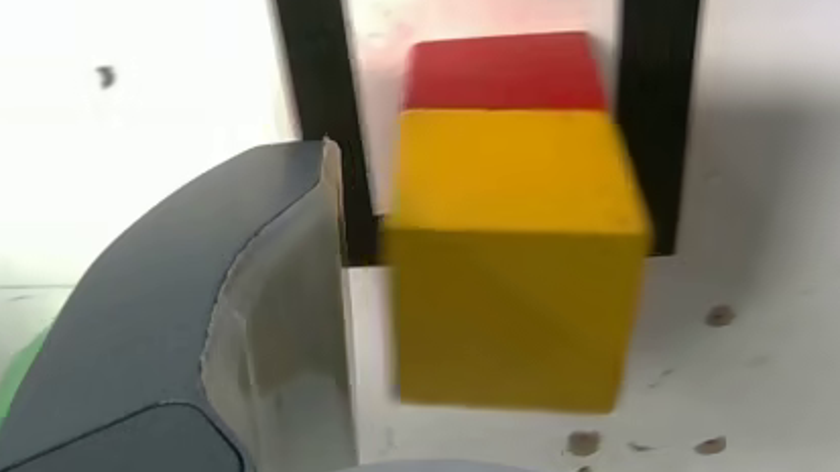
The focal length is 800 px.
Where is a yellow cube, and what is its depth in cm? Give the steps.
Pixel: (519, 237)
Opposite edges: (389, 261), (643, 261)
Span in the image = 643 - 389 = 254 px
Physical span ≈ 3.9 cm
Distance from the camera = focal length · physical span / span in the image = 800 · 3.9 / 254 = 12.3 cm
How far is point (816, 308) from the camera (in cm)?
21.8
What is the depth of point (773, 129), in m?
0.190
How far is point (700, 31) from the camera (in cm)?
17.9
